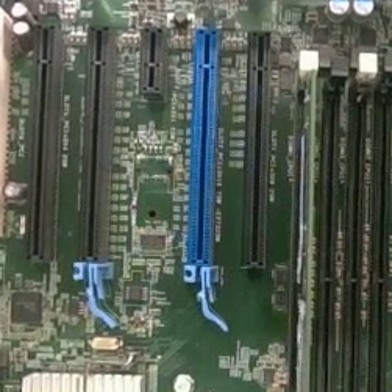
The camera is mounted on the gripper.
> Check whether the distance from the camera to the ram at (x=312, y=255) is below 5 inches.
Nope.
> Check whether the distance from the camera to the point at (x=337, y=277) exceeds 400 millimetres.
Nope.
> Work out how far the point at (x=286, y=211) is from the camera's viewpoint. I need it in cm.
24.2 centimetres.
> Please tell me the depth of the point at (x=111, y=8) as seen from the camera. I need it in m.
0.259 metres.
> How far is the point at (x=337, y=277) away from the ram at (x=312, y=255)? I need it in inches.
0.5 inches.
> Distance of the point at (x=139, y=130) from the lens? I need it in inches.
9.9 inches.
